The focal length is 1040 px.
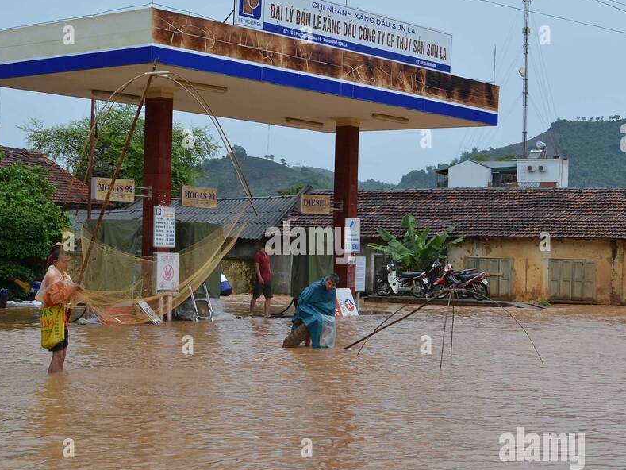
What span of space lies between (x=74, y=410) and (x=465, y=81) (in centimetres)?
1885

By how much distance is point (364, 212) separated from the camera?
3974 cm

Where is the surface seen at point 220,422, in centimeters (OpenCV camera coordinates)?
(-89, 181, 1001)

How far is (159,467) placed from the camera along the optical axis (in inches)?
313

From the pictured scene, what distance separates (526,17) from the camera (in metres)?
58.9

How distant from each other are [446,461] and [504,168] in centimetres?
6413

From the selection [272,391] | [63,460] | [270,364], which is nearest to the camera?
[63,460]

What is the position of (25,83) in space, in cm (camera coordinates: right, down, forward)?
(-615, -323, 2246)

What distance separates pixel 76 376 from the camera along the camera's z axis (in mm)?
12945

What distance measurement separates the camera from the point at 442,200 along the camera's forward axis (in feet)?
129

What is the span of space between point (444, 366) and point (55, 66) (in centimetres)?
1066

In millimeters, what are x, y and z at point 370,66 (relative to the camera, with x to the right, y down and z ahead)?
(1337, -3942, 24606)

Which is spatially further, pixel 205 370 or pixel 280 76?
pixel 280 76

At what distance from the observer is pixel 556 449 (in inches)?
350

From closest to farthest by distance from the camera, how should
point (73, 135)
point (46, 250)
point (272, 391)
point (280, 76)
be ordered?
1. point (272, 391)
2. point (280, 76)
3. point (46, 250)
4. point (73, 135)

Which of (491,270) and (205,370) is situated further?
(491,270)

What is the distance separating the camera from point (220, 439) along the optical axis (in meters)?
9.14

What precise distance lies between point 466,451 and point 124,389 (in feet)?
15.5

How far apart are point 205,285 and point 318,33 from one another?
626 cm

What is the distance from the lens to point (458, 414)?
1074 cm

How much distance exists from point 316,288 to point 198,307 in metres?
7.42

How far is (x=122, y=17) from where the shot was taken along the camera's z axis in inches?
792

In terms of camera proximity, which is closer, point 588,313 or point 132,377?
point 132,377
